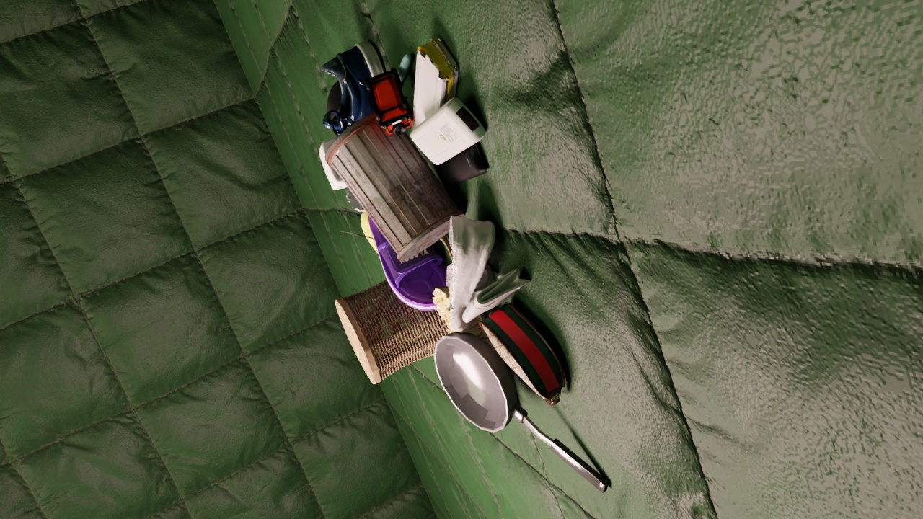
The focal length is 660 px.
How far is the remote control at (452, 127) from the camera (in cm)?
85.4
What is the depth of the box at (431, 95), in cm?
89.6
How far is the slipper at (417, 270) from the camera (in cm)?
123.4
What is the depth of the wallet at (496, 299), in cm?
91.8
